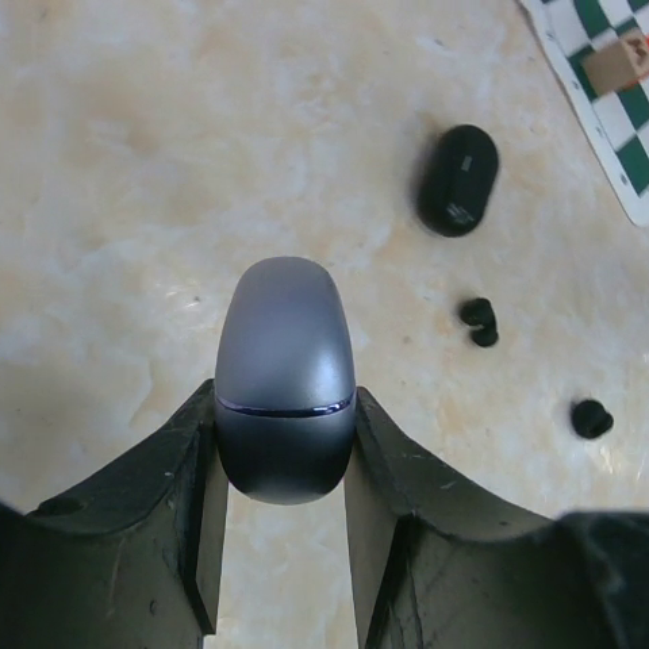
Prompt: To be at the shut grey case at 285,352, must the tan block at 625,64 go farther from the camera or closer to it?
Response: closer

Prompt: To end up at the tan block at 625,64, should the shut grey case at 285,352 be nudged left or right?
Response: right

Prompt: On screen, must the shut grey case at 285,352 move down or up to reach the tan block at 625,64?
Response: up

